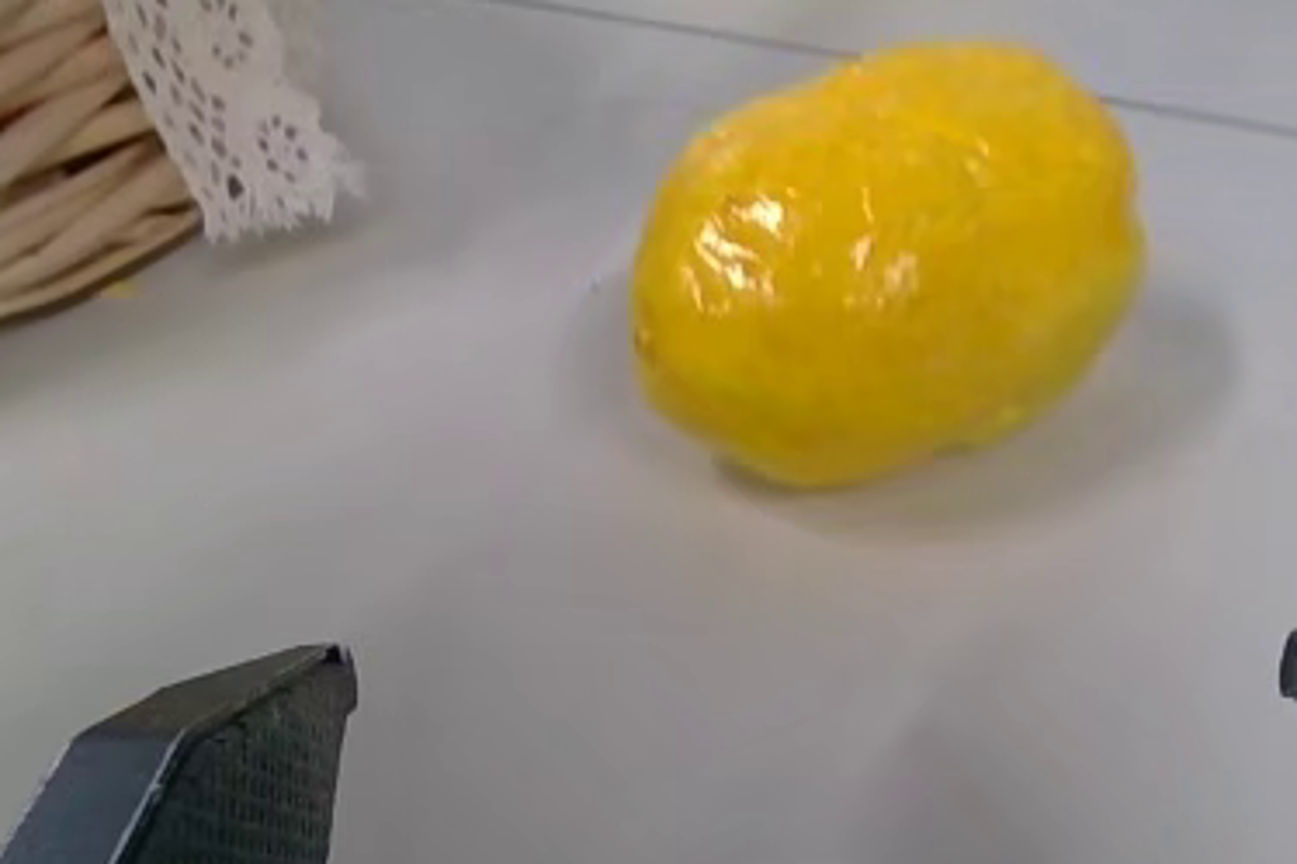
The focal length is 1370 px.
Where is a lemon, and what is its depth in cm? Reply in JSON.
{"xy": [892, 251], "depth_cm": 16.4}
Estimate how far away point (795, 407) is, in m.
0.167
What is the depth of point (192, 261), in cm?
24.5
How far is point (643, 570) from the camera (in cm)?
18.5
